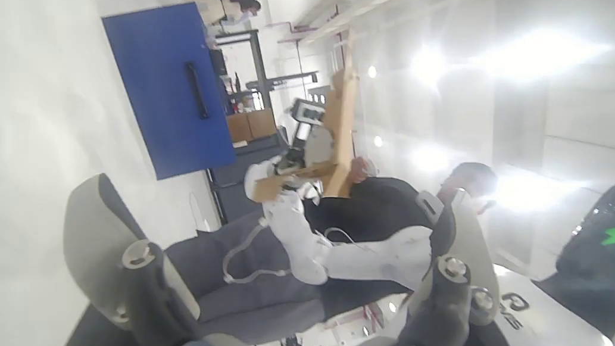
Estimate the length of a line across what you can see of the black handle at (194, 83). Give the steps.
Real size ≈ 13.6 cm
Opposite edges: (189, 62), (204, 118)
Size in the image = √((204 - 189)² + (118 - 62)²) = 58 px
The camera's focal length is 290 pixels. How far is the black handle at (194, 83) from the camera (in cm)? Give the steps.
Depth = focal length × real size / size in the image = 290 × 13.6 / 58 = 68.0 cm
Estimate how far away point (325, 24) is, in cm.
738.5
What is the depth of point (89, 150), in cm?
40.8
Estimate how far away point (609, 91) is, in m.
3.58
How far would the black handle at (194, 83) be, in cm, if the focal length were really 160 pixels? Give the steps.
Depth = focal length × real size / size in the image = 160 × 13.6 / 58 = 37.5 cm
